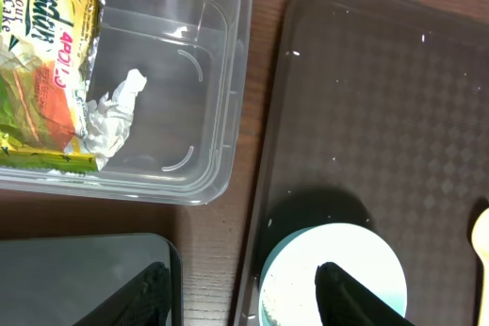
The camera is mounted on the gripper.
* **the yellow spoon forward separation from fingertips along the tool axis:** 7 inches.
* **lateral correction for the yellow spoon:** Right 10 inches.
